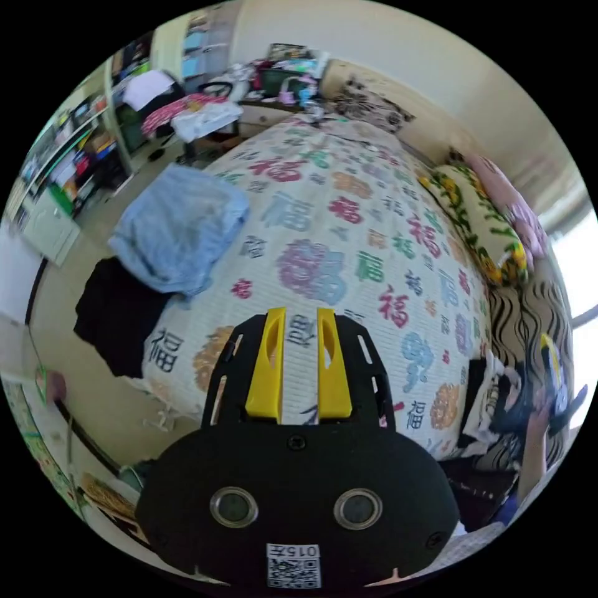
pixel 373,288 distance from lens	462 mm
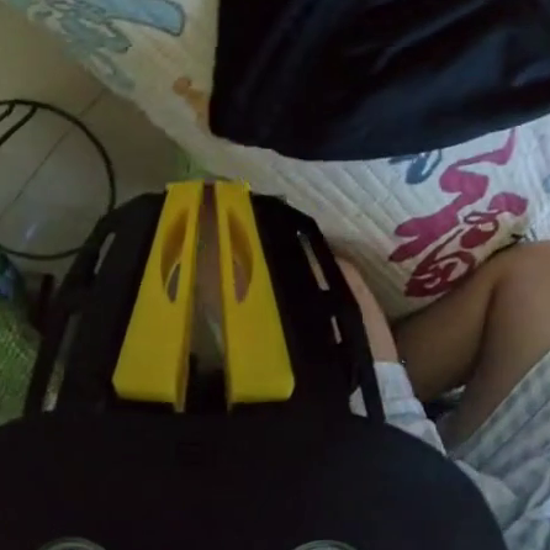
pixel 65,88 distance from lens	490 mm
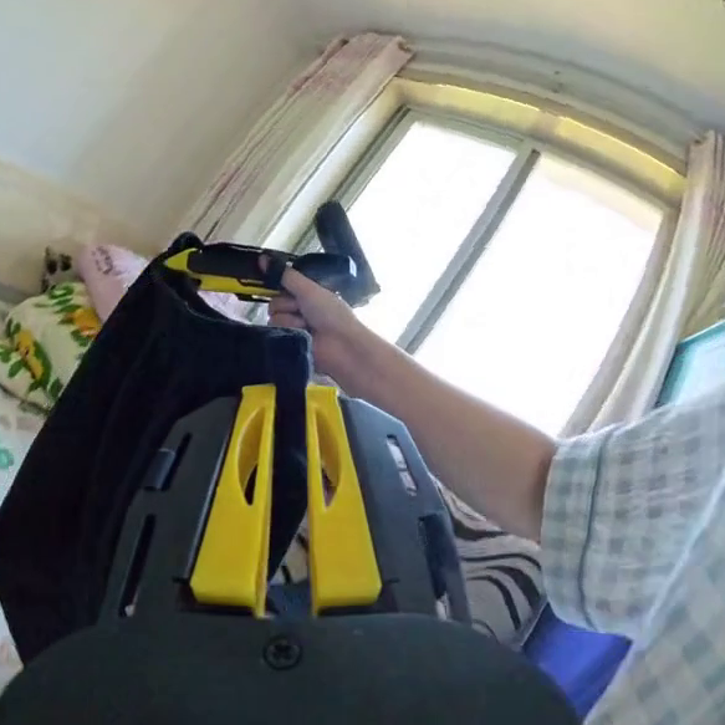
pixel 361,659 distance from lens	43 mm
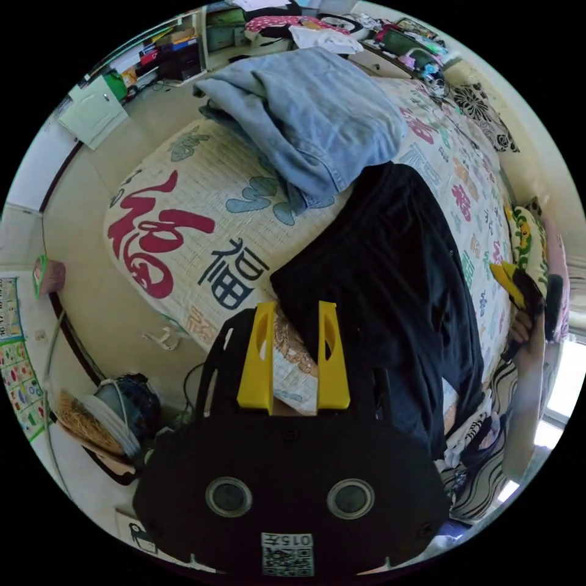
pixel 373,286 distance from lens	253 mm
